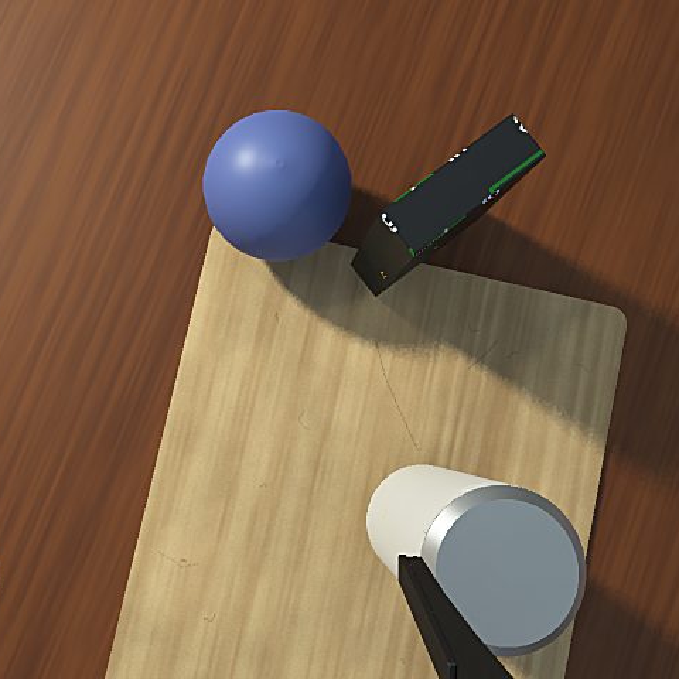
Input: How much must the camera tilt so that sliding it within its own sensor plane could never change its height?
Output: 8 degrees
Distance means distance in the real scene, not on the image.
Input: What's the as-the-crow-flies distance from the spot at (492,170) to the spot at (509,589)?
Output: 15 centimetres
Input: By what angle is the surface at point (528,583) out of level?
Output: 0 degrees
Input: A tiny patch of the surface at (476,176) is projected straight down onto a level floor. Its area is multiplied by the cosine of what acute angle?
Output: 0 degrees
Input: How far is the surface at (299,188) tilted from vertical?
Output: 67 degrees
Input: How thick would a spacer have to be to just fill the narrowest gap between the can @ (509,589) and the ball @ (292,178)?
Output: 11 centimetres
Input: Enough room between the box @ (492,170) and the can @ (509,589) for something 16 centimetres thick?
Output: No
